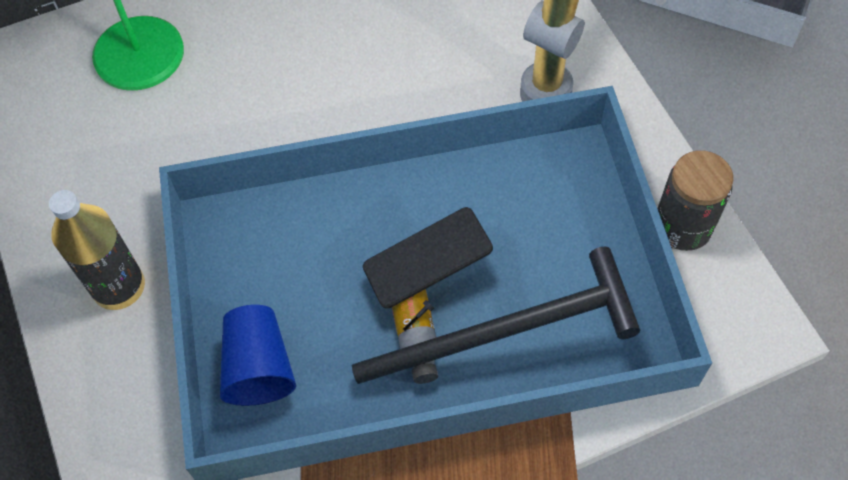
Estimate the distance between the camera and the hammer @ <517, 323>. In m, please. About 1.18 metres
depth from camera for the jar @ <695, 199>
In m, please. About 1.21 metres
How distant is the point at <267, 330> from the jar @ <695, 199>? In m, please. About 0.53 metres
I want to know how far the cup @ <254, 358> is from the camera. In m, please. About 1.17 metres
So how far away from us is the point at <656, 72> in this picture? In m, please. About 2.60 metres
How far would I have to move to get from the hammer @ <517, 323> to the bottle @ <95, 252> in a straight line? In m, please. About 0.49 metres
